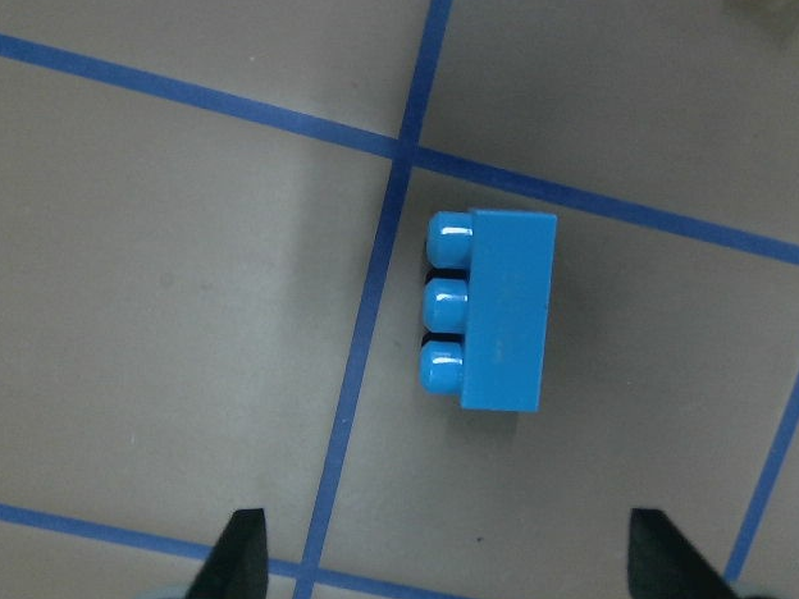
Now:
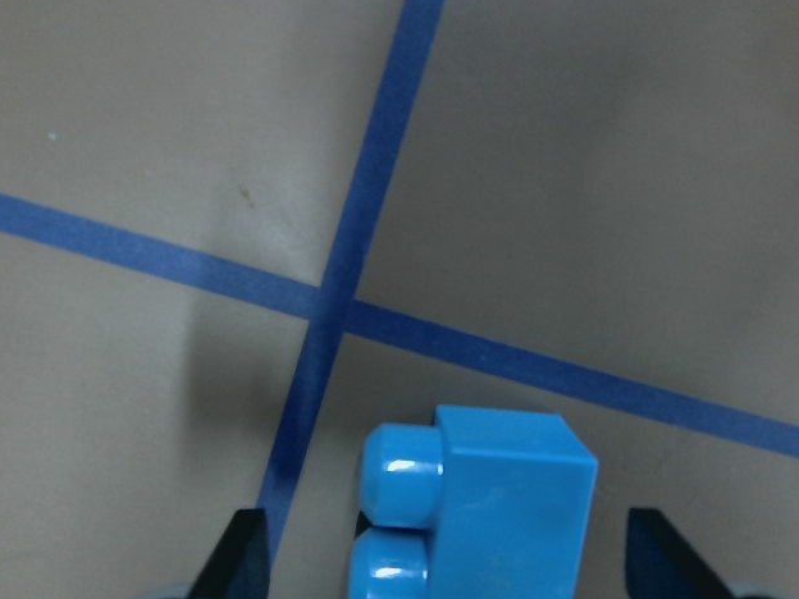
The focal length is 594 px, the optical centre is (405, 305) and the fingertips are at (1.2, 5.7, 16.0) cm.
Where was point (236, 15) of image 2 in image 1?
out of view
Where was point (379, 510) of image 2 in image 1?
[438, 257]
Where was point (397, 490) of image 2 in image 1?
[447, 245]
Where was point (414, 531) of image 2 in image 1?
[458, 273]
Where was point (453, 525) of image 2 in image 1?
[479, 260]
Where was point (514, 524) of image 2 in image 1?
[512, 257]
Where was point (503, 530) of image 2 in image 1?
[506, 262]
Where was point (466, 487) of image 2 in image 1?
[485, 236]
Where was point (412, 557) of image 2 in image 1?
[458, 288]
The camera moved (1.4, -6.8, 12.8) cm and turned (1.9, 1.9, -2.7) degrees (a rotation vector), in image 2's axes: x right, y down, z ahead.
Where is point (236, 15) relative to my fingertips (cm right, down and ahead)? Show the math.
Match in image 1: out of view, so can't triangulate
Depth ≈ 15.5 cm
Right of the camera = (x - centre x) * depth / focal length = (236 - 405) * 15.5 / 594 = -4.4 cm
Down from the camera = (y - centre y) * depth / focal length = (15 - 305) * 15.5 / 594 = -7.6 cm
Offset = (right, down, depth) - fingertips = (-4.4, -7.6, 15.5) - (1.2, 5.7, 16.0) = (-5.6, -13.3, -0.5) cm
Would the fingertips close on that exact spot? no
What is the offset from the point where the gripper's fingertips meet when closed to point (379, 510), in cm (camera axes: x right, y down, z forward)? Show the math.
Match in image 1: (438, 257)
Lens distortion: small
Without the rotation = (438, 257) rotated by (-1.9, -1.9, 2.7) degrees = (420, 278)
Parallax in y = 278 - 510 = -232 px
Pixels from centre = 278 - 305 = -27 px
Depth = (focal length * move down - pixels from centre * move ahead) / parallax = (594 * (-6.8) - (-27) * 12.8) / (-232) = (-4039.2 - (-345.6)) / (-232) = -3693.6 / (-232) = 15.9 cm
Right of the camera = (x - centre x) * depth / focal length = (379 - 405) * 15.9 / 594 = -0.7 cm
Down from the camera = (y - centre y) * depth / focal length = (510 - 305) * 15.9 / 594 = 5.5 cm
Offset = (right, down, depth) - fingertips = (-0.7, 5.5, 15.9) - (1.2, 5.7, 16.0) = (-1.9, -0.2, -0.1) cm
Would the fingertips close on that exact spot? yes
